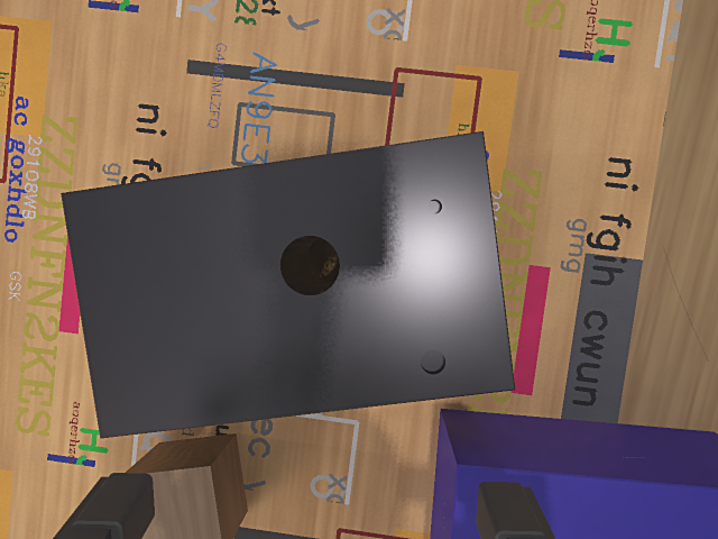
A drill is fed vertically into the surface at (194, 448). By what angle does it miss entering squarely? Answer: 90°
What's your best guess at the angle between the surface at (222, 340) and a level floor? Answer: 0°
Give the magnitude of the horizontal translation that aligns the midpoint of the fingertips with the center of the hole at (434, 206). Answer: 3 in
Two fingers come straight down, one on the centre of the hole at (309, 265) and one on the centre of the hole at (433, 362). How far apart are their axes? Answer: 2 in
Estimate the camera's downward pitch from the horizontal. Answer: 85°
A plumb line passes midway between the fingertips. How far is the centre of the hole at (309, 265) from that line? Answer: 2 in
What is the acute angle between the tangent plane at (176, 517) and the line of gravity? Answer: 90°
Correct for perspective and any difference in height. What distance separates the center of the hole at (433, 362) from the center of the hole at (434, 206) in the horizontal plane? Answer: 2 in
